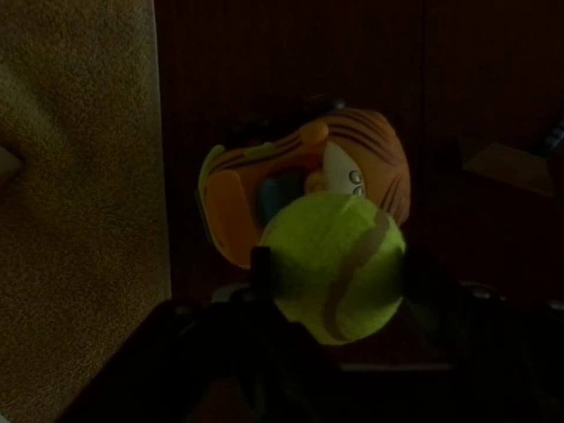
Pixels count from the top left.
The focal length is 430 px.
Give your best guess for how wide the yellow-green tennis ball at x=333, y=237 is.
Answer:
5.0 centimetres or so.
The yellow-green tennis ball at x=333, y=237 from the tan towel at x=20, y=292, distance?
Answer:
They're about 20.4 centimetres apart.
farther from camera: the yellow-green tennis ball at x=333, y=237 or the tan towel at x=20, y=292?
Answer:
The tan towel, I'd say.
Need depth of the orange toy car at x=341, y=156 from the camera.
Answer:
21.5 centimetres.
